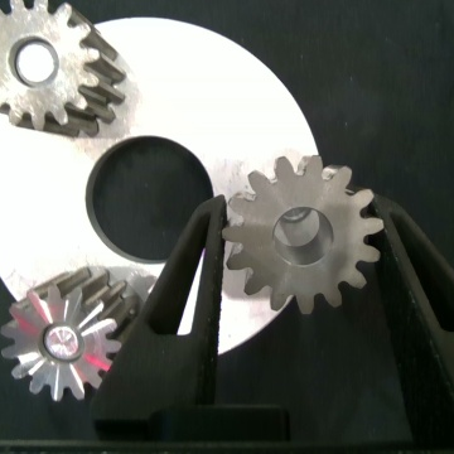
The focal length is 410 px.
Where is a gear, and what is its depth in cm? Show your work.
Pixel: (298, 212)
Opposite edges: (295, 296), (312, 156)
Span in the image = √((312 - 295)² + (296 - 156)²) = 141 px
Physical span ≈ 3.5 cm
Depth = focal length · physical span / span in the image = 410 · 3.5 / 141 = 10.2 cm
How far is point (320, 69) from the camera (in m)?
0.163
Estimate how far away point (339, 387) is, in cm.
18.1
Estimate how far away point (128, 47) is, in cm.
15.4
